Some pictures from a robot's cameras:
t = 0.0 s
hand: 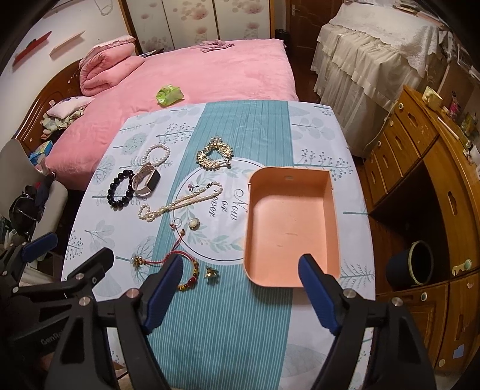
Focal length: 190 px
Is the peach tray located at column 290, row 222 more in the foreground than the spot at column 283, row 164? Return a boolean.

True

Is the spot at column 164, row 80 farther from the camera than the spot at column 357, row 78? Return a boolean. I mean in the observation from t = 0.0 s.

True

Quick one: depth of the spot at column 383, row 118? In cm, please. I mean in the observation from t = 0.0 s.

75.0 cm.

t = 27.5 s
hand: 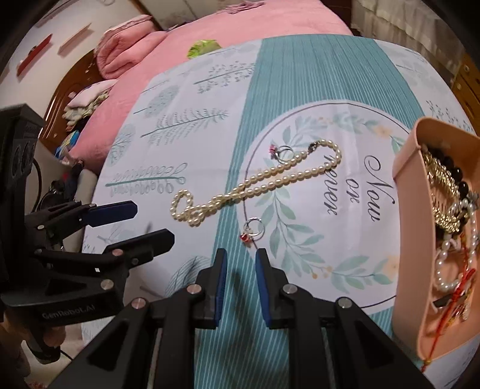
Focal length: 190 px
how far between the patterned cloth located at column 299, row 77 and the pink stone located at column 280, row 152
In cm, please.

12.4 cm.

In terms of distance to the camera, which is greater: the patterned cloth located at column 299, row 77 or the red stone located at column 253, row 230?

The patterned cloth.

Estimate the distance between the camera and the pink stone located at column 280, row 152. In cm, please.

16.0 cm.

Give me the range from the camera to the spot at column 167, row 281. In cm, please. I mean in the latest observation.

16.1 cm.

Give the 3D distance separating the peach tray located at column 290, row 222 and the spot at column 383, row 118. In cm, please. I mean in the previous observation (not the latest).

105.0 cm.

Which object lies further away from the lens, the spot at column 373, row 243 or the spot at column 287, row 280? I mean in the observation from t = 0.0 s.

The spot at column 373, row 243.

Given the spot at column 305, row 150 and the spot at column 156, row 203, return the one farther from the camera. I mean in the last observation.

The spot at column 156, row 203.

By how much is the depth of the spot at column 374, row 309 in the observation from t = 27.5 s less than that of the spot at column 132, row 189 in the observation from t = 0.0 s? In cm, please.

24.6 cm.

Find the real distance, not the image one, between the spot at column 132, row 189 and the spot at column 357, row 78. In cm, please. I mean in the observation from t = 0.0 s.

127.5 cm.

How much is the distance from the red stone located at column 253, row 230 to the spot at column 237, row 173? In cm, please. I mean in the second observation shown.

5.6 cm.

